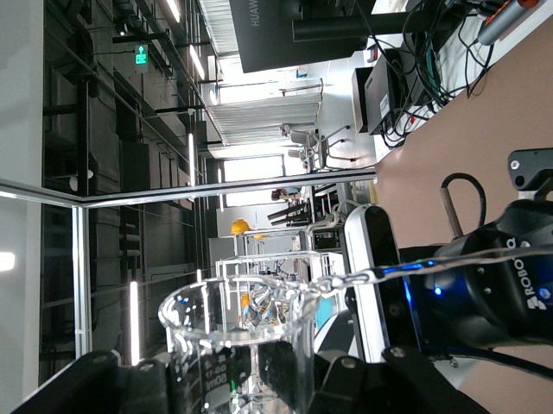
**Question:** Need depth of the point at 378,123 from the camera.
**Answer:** 1.057 meters.

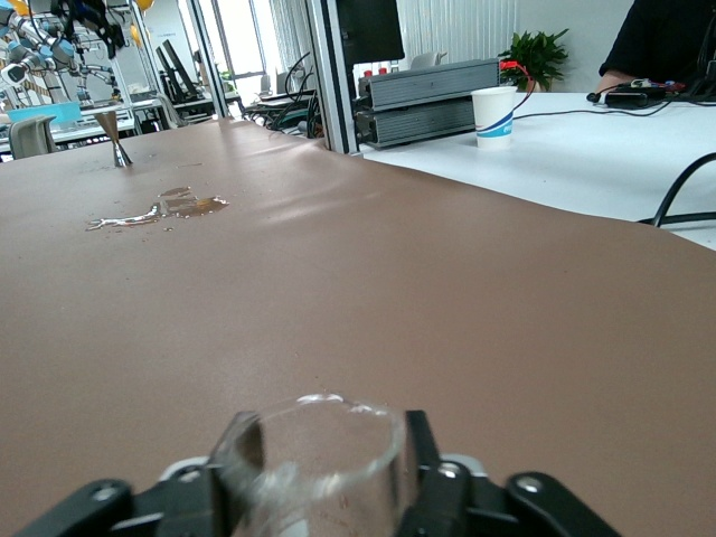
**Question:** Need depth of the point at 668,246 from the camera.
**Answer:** 0.297 meters.

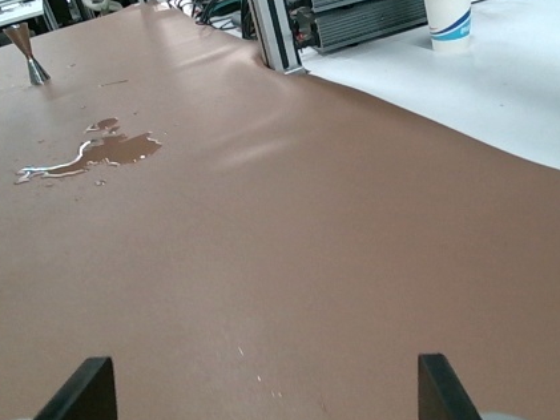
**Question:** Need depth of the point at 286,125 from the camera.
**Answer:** 0.589 meters.

